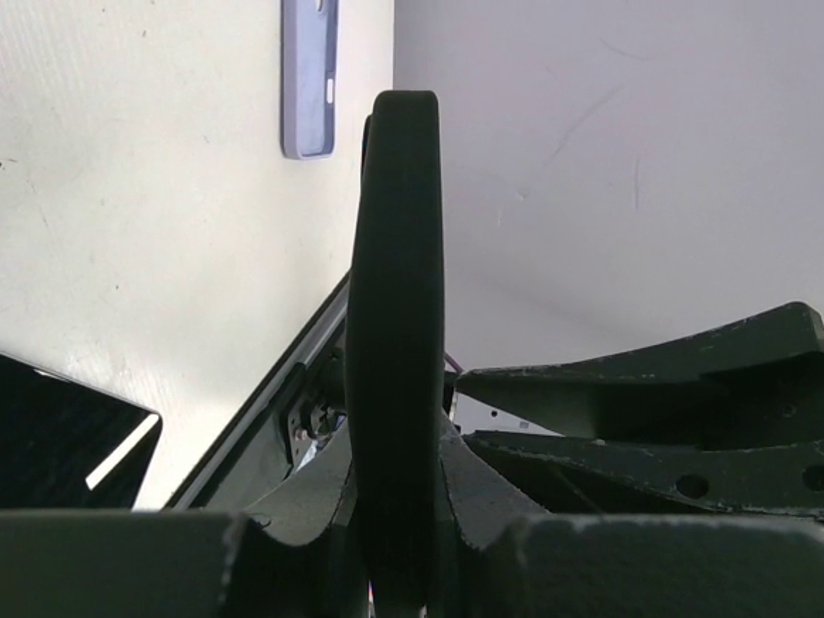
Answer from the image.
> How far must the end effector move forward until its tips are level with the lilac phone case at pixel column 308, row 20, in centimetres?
36.3
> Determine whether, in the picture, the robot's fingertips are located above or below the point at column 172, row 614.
above
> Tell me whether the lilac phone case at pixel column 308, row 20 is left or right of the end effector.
left
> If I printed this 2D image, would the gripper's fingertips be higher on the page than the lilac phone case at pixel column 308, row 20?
no
